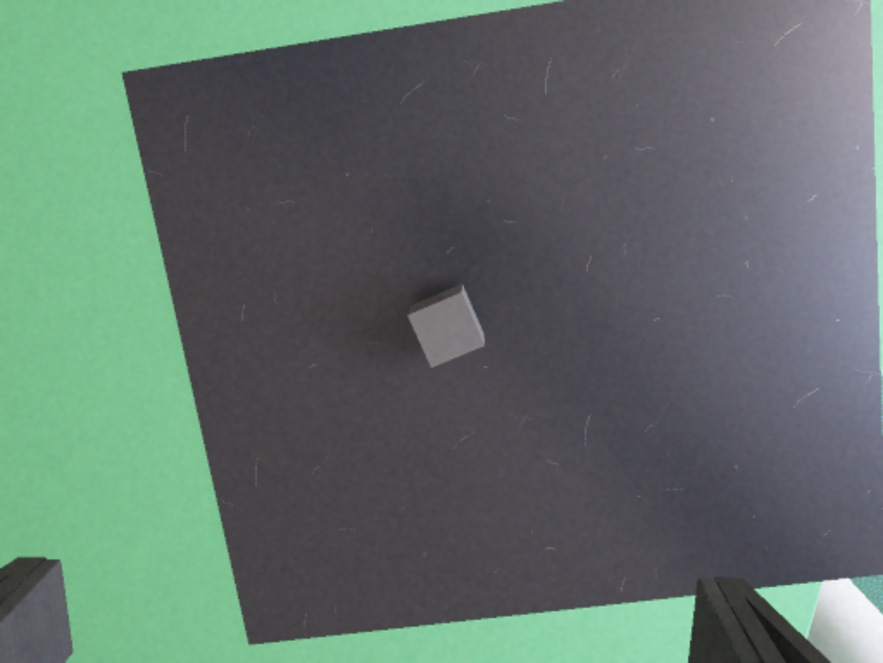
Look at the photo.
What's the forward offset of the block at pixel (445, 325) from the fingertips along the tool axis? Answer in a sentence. In the pointing direction, the distance still to close between the jaws and the block at pixel (445, 325) is 215 mm.
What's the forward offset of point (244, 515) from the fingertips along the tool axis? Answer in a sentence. In the pointing direction, the distance still to close between the jaws and point (244, 515) is 234 mm.
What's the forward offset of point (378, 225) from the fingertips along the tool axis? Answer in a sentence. In the pointing direction, the distance still to close between the jaws and point (378, 225) is 241 mm.
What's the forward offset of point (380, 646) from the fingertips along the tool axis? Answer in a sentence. In the pointing direction, the distance still to close between the jaws and point (380, 646) is 231 mm.
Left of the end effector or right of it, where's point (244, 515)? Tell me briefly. To grasp point (244, 515), the jaws have to slide left.
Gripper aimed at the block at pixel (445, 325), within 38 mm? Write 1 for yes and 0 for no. 1
